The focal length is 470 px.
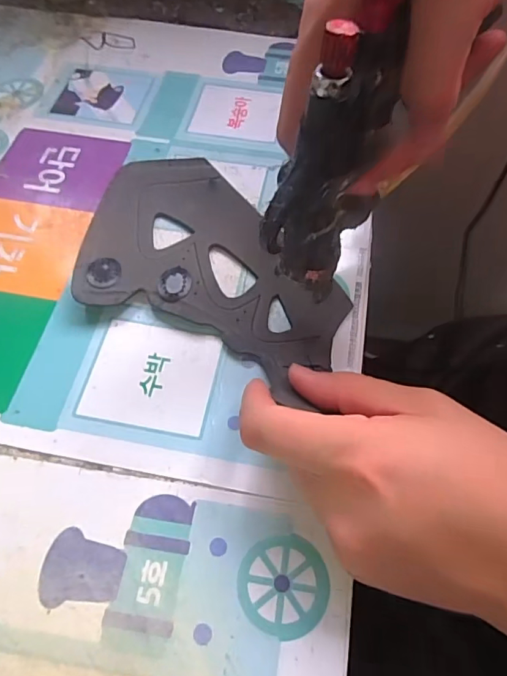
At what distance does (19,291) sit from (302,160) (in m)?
0.196

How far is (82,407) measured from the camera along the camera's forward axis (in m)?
0.250

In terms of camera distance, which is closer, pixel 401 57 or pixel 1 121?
pixel 401 57

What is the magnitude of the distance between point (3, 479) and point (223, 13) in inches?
16.67

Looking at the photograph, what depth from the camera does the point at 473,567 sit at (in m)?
0.169

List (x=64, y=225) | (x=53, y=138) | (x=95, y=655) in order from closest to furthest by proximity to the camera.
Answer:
(x=95, y=655), (x=64, y=225), (x=53, y=138)

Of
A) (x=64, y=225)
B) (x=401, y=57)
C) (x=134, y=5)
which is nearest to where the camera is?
(x=401, y=57)

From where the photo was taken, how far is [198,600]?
20.5 centimetres

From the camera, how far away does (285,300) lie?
281 mm

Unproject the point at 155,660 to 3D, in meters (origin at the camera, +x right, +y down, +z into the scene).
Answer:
(-0.040, 0.132, 0.194)

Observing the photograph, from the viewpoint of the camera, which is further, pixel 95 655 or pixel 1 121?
pixel 1 121

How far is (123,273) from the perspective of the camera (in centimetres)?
27.8

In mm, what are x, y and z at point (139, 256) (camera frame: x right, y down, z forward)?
(-69, -49, 287)

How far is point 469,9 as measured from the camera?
0.155 metres

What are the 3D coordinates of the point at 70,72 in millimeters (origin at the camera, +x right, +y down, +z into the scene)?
(-152, -220, 393)

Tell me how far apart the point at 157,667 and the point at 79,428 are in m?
0.113

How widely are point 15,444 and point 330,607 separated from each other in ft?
0.557

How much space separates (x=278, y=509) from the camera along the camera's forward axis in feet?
0.734

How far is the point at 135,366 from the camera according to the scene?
262mm

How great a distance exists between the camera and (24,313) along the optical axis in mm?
277

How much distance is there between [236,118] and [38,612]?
339 mm

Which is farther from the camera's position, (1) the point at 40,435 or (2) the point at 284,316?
(2) the point at 284,316
